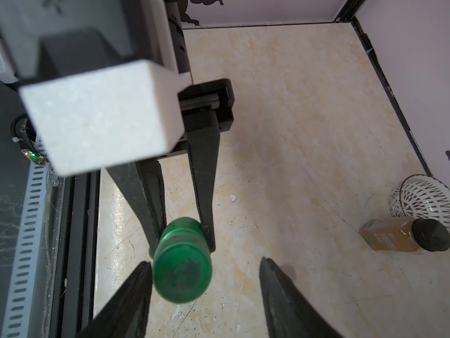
**If you removed whichever of the green jar or the black cap @ column 430, row 233 is further right in the image, which would remain?**
the green jar

**Asked which side of the green jar the black cap @ column 430, row 233 is on, which answer would be the truth, right or left?**
right

**Towing the green jar and the black cap @ column 430, row 233 away from the lens together, is the green jar the trailing one?**
yes

**Subtracting the camera distance of the black cap @ column 430, row 233 from that of the green jar, is the result positive or negative?**
negative

